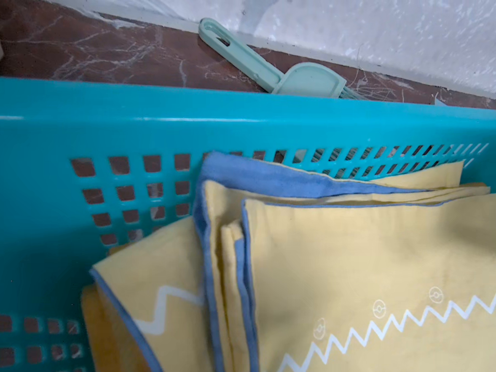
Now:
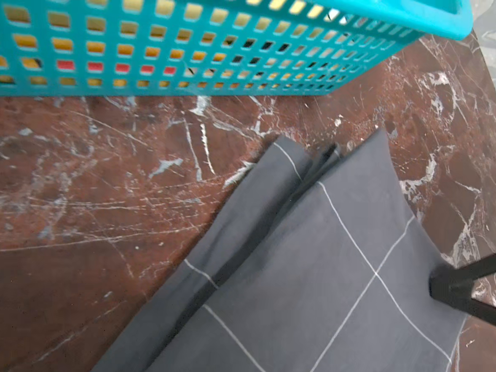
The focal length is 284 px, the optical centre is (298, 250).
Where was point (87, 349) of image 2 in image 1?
out of view
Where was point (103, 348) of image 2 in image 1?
out of view
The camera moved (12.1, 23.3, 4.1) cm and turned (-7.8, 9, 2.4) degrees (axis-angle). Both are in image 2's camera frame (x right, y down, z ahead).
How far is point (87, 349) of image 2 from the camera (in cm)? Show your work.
In image 1: out of view, so can't triangulate
Depth by eye ≈ 12.8 cm
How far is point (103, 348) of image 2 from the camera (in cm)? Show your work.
In image 1: out of view, so can't triangulate
Depth by eye ≈ 13.1 cm
